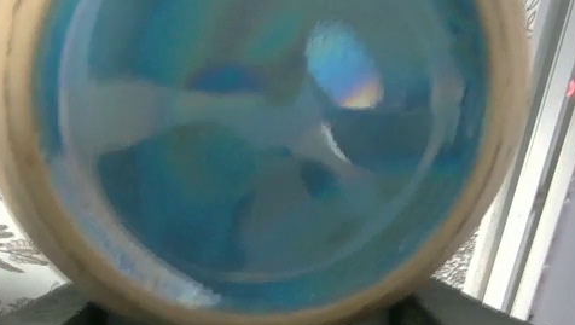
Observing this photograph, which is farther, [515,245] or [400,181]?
[515,245]

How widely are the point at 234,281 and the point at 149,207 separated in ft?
0.060

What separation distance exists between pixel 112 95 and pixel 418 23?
0.162ft

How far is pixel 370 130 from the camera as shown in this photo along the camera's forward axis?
86mm

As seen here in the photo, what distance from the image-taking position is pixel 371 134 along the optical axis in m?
0.086

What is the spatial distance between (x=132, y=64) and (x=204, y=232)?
28mm

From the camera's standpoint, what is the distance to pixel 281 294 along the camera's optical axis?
8.5 cm

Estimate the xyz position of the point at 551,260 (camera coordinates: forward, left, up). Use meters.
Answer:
(0.283, -0.140, -0.052)

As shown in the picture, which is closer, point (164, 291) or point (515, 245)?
point (164, 291)

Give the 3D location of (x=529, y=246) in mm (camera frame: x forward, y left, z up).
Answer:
(278, -126, -44)

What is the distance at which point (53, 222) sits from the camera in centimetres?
7.8

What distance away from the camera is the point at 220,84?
8.1 cm

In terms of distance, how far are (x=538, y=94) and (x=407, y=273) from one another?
163mm

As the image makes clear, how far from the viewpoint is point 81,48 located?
76mm

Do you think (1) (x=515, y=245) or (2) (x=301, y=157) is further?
(1) (x=515, y=245)

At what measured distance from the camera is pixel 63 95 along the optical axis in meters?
0.076

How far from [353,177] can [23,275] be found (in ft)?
0.520

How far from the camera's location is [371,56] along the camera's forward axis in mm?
84

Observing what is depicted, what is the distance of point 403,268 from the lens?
0.089 meters

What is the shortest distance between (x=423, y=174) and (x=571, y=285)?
230 millimetres

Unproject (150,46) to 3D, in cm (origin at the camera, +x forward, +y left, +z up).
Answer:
(7.8, 2.1, 1.8)
